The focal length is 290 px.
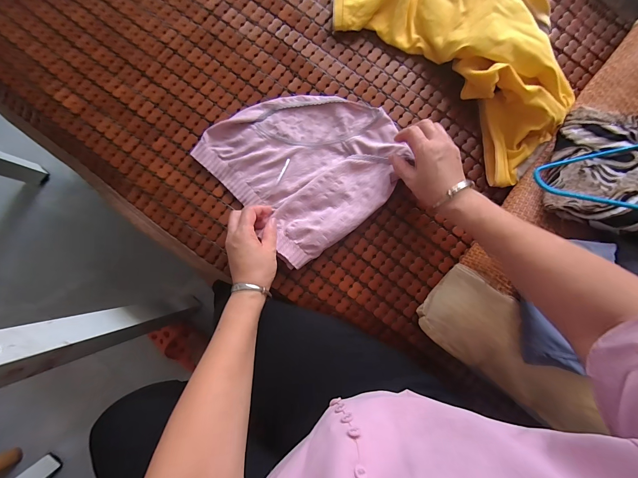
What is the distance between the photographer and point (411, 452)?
23.2 centimetres

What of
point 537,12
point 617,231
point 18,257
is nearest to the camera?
point 617,231

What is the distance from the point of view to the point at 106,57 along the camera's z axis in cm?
46.7

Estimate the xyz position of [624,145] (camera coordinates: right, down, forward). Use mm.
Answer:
(377, -115, 356)

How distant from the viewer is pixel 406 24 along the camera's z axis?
460 mm

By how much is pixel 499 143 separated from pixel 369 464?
458mm

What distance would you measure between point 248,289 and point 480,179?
39.4 cm

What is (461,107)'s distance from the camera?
1.535ft

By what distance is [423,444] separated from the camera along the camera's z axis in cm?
23.5

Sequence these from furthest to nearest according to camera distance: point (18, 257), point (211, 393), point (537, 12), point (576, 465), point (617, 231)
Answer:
1. point (18, 257)
2. point (537, 12)
3. point (617, 231)
4. point (211, 393)
5. point (576, 465)

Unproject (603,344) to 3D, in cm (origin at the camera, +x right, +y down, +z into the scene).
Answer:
(24.0, 8.9, 24.3)

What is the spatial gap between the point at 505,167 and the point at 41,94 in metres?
0.737

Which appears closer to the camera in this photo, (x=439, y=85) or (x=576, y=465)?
(x=576, y=465)

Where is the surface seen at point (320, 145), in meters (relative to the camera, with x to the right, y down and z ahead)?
(0.002, -0.148, 0.459)

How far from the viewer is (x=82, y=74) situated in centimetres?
46.1

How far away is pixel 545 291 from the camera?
30.0 cm

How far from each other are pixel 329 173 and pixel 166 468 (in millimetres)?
382

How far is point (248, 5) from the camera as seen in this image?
479 mm

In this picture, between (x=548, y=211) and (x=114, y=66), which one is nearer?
(x=548, y=211)

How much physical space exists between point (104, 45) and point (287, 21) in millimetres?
301

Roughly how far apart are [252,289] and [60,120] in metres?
0.419

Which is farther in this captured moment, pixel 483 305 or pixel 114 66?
pixel 114 66

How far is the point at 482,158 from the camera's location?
46.0 cm
